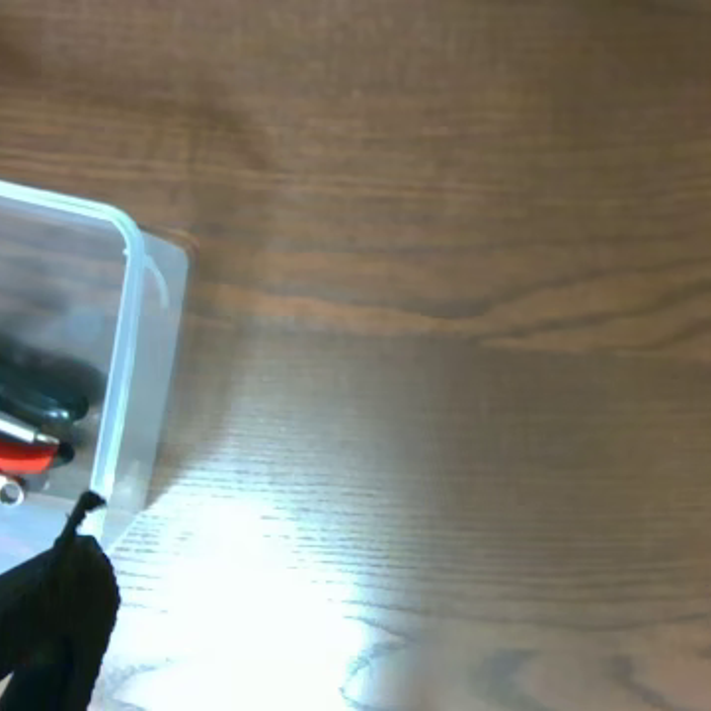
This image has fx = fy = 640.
Sideways move to line up with the container at (14, 267), please. (in centimeters) Round it.
=> 23 to the left
